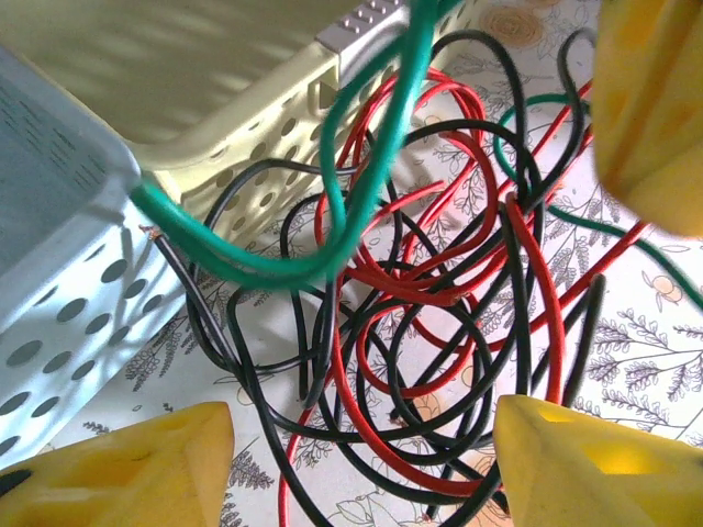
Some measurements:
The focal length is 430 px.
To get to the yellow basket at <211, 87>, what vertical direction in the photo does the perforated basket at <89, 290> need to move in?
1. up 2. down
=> 1
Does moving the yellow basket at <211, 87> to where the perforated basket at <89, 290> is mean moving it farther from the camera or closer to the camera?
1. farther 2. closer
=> 2
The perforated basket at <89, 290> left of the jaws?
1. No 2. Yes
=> 2
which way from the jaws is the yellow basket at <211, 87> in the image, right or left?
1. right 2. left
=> 2
